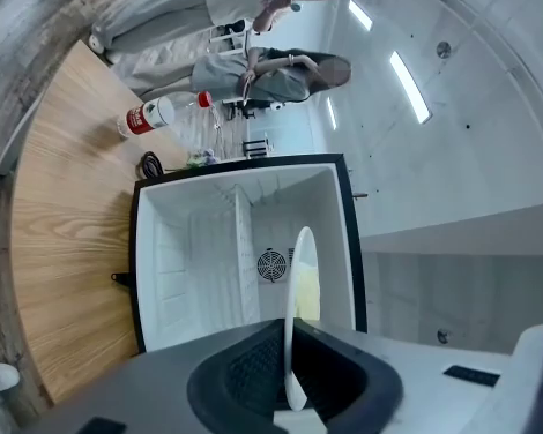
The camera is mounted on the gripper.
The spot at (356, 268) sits 262mm from the camera.
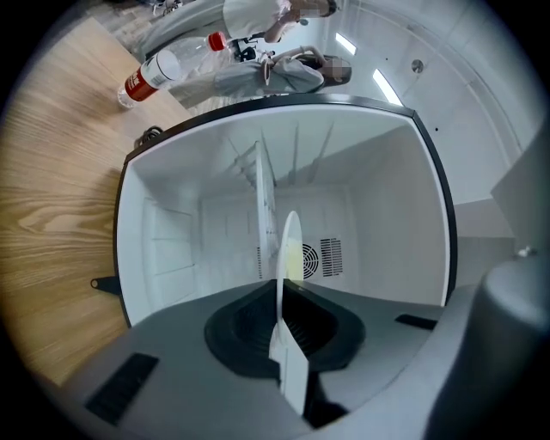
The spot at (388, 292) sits 155mm from the camera.
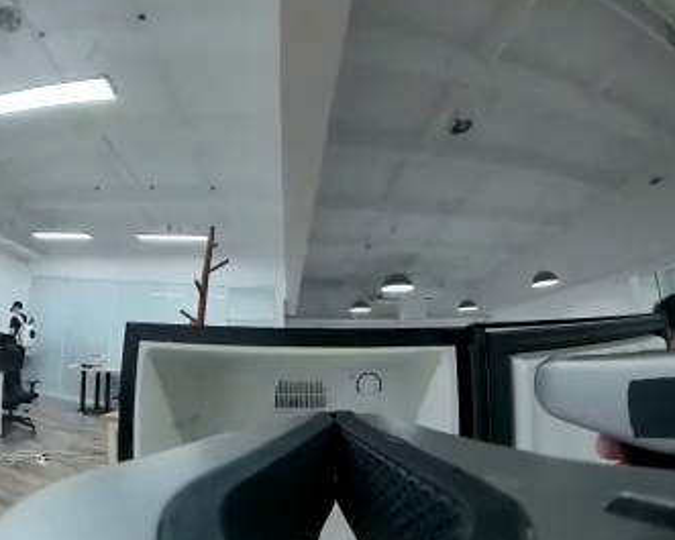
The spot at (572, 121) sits 2872mm from the camera.
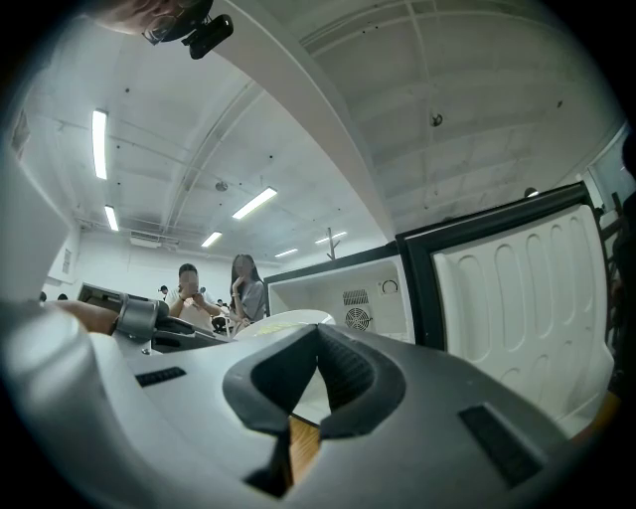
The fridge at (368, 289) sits 454mm from the camera.
